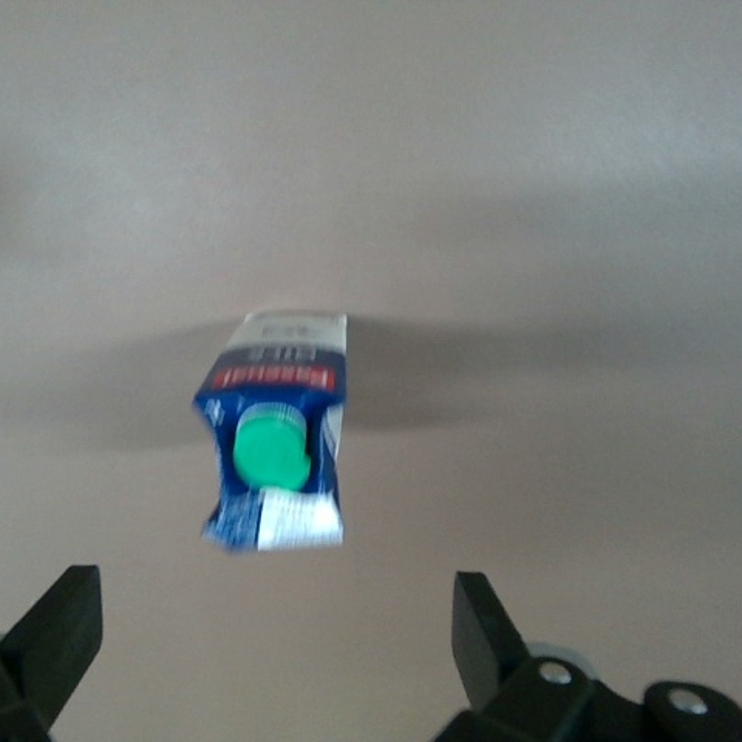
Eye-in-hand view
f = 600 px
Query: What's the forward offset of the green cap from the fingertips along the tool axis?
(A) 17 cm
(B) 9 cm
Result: (B) 9 cm
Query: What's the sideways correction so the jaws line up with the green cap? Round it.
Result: left 1 cm
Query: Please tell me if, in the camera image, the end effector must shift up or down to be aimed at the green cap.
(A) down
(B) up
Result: (B) up
